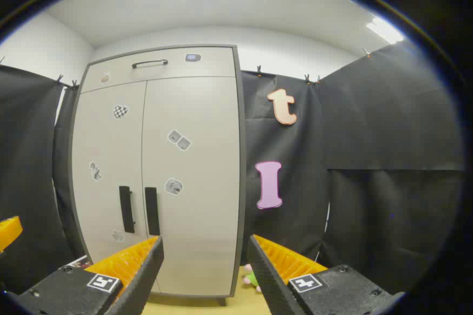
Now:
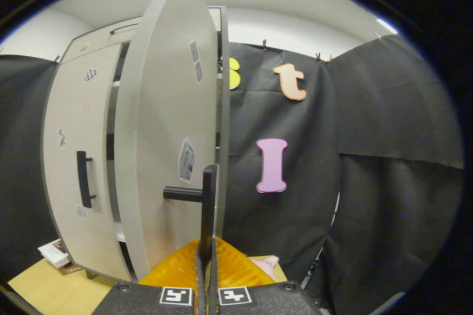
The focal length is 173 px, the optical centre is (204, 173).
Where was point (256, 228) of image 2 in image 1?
hidden
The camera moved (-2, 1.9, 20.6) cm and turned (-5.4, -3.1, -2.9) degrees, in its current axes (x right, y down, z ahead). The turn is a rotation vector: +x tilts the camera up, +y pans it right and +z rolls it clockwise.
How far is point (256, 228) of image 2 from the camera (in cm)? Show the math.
In image 1: hidden, so can't triangulate
Depth ≈ 83.9 cm
